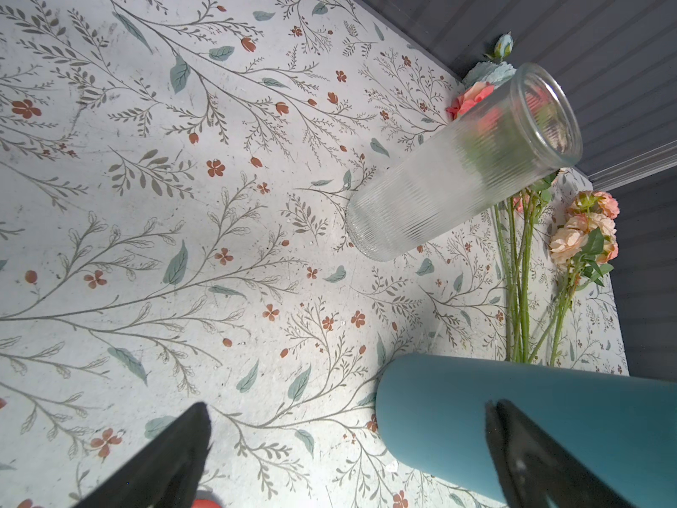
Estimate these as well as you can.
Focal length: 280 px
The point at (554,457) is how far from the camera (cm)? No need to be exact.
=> 6 cm
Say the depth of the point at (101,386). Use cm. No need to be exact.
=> 20 cm
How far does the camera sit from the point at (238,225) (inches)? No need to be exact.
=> 11 in
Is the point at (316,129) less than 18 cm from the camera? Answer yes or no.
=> No
